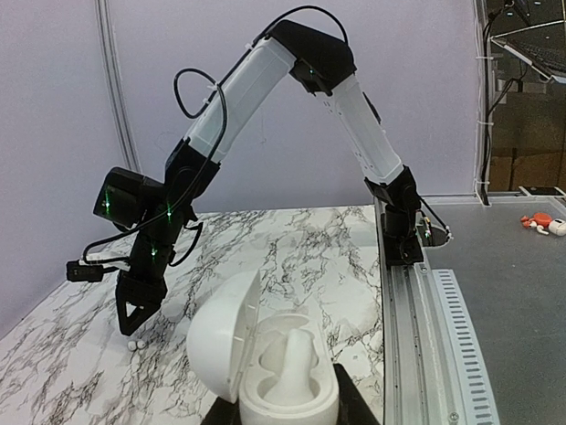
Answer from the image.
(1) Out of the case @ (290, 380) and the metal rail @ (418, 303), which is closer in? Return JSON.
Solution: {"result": "case"}
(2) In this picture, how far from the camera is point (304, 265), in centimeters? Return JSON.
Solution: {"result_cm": 54.9}
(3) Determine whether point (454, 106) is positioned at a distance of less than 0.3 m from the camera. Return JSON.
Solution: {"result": false}
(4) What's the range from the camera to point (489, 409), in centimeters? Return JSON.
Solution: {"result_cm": 23.1}
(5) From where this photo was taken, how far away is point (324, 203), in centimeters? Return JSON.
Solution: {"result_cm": 82.8}
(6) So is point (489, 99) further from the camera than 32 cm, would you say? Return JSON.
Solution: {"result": true}
